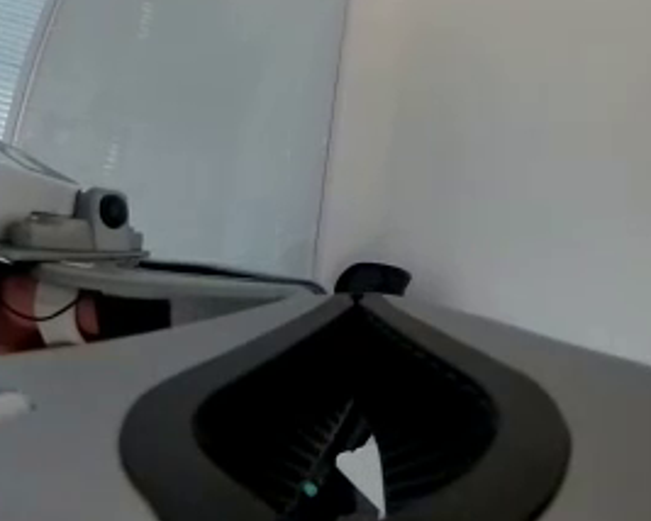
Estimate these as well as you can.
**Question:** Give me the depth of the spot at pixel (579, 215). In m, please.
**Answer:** approximately 0.86 m

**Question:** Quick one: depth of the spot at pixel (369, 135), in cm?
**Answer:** approximately 147 cm

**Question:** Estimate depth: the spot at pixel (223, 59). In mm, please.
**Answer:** approximately 1116 mm

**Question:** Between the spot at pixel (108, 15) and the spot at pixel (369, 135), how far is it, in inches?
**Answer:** approximately 43 in

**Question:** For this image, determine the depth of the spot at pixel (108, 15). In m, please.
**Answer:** approximately 0.91 m

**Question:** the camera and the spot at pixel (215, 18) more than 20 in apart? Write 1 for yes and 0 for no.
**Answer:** 1

